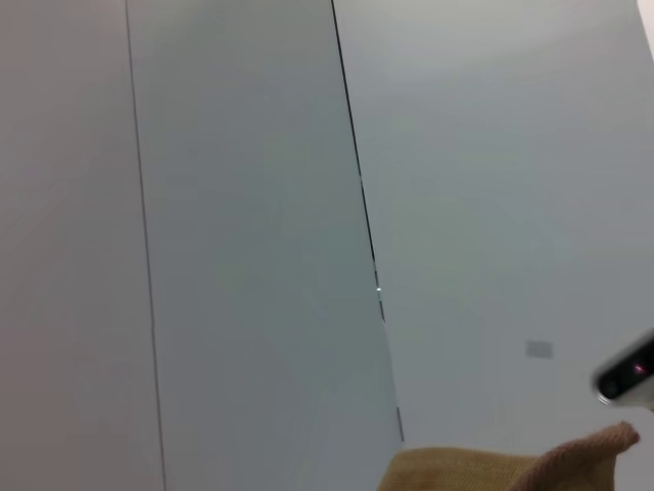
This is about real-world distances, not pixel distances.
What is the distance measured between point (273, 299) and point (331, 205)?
194 millimetres

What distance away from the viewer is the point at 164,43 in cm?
63.8

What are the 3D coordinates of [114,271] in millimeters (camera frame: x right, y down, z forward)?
(-174, 20, 531)

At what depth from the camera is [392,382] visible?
0.857 metres

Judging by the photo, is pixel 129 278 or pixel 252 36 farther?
pixel 252 36

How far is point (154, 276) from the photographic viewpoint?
56.5 centimetres

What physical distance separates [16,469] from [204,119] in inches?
15.03

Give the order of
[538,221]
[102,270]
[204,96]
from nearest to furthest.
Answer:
[102,270]
[204,96]
[538,221]

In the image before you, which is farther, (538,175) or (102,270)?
(538,175)

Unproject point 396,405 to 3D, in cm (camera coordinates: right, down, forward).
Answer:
(10.5, 21.5, 85.2)

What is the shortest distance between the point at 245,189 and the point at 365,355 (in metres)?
0.282

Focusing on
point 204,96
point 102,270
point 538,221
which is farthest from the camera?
point 538,221

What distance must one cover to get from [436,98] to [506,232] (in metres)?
0.216

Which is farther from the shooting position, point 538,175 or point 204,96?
point 538,175

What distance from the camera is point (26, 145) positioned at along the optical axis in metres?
0.487

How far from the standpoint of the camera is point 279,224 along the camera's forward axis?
0.734m

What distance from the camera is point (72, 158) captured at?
52.0cm

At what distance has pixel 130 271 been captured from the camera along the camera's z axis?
0.544 metres

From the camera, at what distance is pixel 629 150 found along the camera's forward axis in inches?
29.85

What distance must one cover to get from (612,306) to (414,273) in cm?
24.7

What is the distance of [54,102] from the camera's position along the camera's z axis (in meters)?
0.516

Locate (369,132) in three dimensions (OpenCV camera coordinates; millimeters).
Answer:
(73, -171, 918)

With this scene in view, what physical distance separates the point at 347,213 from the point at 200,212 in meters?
0.284
